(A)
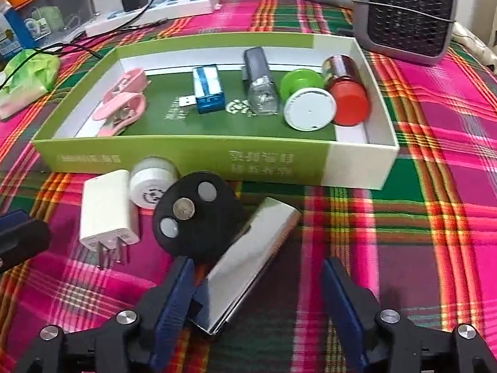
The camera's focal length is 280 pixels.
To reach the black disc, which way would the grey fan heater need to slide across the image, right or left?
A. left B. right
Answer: A. left
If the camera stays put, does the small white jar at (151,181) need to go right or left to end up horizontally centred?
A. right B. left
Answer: A. right
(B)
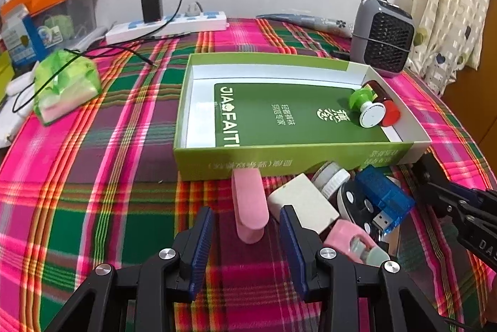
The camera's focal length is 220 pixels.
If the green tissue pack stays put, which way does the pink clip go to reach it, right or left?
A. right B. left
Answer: B. left
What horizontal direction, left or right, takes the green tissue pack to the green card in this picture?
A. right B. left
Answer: A. right
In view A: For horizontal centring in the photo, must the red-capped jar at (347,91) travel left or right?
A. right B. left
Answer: B. left
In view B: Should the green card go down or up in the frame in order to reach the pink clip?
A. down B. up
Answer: A. down
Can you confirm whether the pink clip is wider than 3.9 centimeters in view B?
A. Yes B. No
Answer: B. No
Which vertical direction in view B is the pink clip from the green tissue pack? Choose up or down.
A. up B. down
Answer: B. down
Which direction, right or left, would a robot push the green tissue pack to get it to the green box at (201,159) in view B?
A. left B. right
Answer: B. right
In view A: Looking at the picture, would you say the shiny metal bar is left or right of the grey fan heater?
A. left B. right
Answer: A. left
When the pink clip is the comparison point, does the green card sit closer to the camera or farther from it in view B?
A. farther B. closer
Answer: A. farther
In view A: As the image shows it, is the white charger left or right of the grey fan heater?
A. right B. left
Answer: B. left
